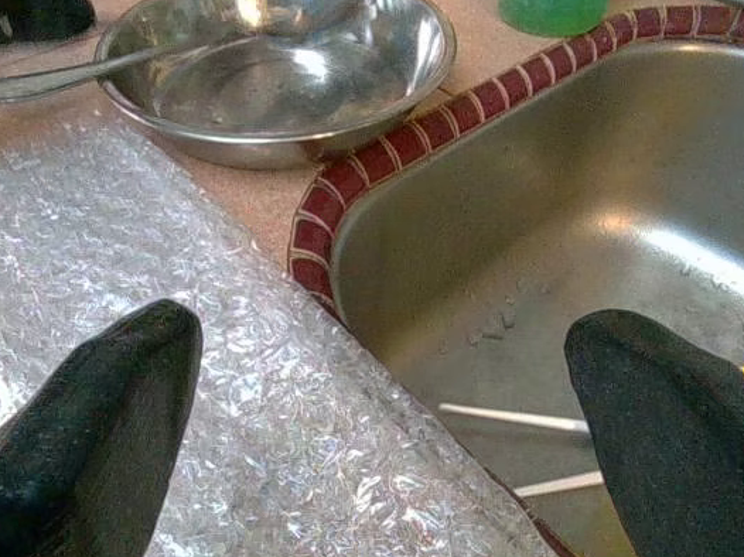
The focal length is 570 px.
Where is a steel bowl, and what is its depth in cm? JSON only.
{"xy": [296, 64], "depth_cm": 28.8}
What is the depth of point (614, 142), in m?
0.360
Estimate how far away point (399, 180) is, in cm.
26.1
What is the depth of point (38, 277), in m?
0.184
